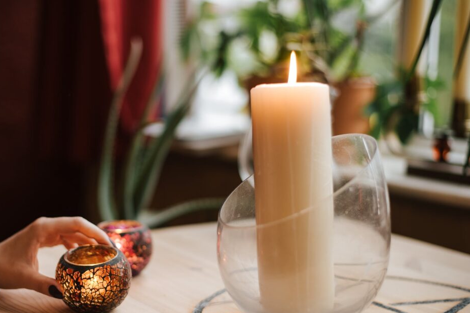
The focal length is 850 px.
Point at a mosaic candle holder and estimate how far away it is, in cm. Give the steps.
Pixel: (94, 278)
Edges: (55, 277), (130, 279)
Span in the image = √((130 - 55)² + (279 - 277)²) = 75 px
Actual span ≈ 8.1 cm
Distance from the camera = focal length × actual span / span in the image = 850 × 8.1 / 75 = 91.8 cm
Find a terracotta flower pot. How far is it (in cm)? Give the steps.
Pixel: (353, 106)
Edges: (343, 133), (362, 77)
Span in the image = √((362 - 343)² + (133 - 77)²) = 59 px
Actual span ≈ 11.6 cm
Distance from the camera = focal length × actual span / span in the image = 850 × 11.6 / 59 = 167.1 cm
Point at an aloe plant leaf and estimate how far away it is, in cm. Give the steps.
Pixel: (111, 135)
Edges: (101, 216), (132, 40)
Span in the image = √((132 - 101)² + (216 - 40)²) = 179 px
Actual span ≈ 36.2 cm
Distance from the camera = focal length × actual span / span in the image = 850 × 36.2 / 179 = 171.9 cm
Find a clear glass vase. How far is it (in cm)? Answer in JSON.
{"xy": [309, 257], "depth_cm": 83.2}
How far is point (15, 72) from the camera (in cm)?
225.6
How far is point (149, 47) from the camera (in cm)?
211.1
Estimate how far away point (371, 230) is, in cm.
85.4
